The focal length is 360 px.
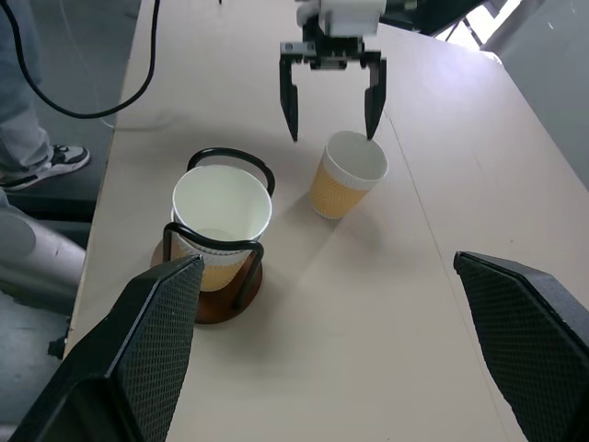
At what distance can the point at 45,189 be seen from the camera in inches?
43.64

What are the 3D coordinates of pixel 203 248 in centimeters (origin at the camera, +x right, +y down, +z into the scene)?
(-6.1, 1.9, 25.9)

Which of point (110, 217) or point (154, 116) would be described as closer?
point (110, 217)

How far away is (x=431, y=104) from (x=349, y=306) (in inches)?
17.77

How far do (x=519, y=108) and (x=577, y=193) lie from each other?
23.1cm

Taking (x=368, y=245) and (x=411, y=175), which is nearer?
(x=368, y=245)

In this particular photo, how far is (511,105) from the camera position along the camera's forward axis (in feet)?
2.525

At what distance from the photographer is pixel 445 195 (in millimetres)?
527

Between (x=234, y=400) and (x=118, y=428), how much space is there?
0.267m

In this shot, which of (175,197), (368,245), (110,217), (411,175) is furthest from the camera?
(411,175)

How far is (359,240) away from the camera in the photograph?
0.435 metres

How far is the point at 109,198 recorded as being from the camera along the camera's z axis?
36.2 centimetres

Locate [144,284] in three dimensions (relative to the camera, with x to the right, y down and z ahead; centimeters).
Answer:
(-3.1, 1.3, 7.7)

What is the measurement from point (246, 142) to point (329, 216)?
14.2 cm

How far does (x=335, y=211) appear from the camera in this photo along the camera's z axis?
1.383 feet

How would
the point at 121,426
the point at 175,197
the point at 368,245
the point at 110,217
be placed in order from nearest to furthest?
the point at 121,426 → the point at 175,197 → the point at 110,217 → the point at 368,245

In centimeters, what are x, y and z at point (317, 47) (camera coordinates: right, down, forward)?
(2.5, -16.2, 33.5)

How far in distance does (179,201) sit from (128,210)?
12.8cm

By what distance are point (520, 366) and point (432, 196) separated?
47.2 cm

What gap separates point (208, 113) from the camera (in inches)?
18.34

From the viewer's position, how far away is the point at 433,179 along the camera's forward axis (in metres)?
0.538

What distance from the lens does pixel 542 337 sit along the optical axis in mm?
68

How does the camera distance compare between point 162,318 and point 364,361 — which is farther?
point 364,361
